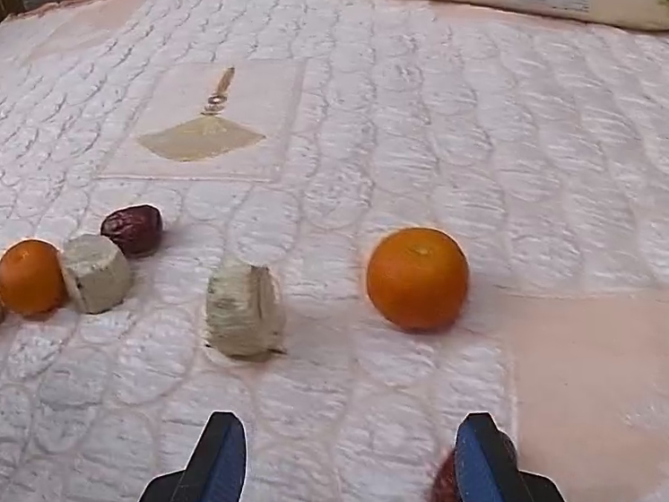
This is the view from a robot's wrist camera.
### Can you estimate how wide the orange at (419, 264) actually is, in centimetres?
Roughly 3.3 cm.

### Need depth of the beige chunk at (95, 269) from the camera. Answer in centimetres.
Roughly 20.2 cm.

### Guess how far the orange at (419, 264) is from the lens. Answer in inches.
Roughly 6.8 in.

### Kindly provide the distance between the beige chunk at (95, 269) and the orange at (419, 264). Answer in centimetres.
Roughly 12.4 cm.

